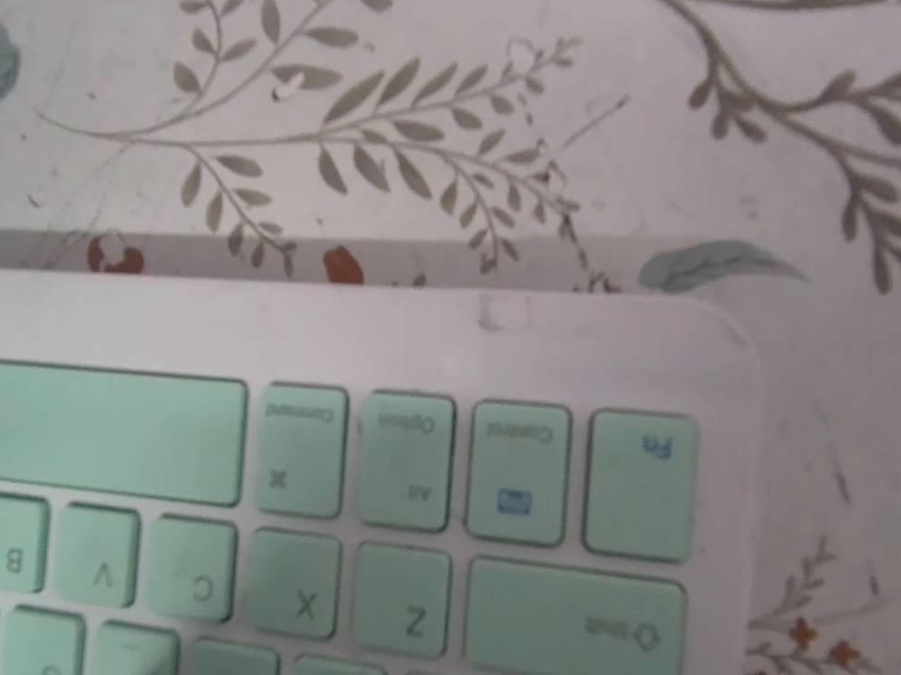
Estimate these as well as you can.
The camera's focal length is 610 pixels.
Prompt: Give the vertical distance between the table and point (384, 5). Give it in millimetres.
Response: 0 millimeters

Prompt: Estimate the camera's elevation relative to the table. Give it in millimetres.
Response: 107 millimeters

